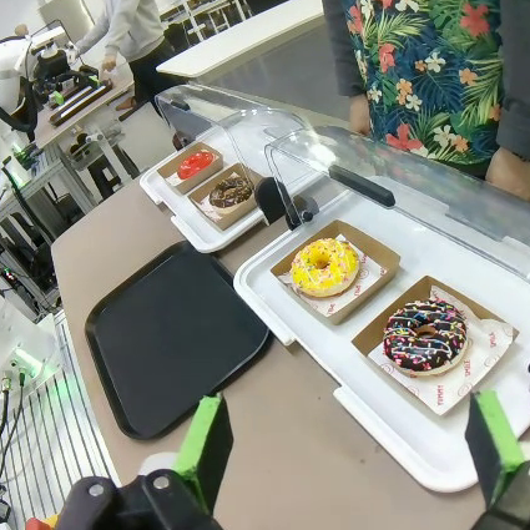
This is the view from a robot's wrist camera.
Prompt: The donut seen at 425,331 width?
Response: About 9.0 cm

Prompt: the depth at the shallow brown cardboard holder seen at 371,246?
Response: About 61.8 cm

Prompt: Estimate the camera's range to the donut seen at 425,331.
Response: About 47.6 cm

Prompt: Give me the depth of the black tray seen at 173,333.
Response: About 65.3 cm

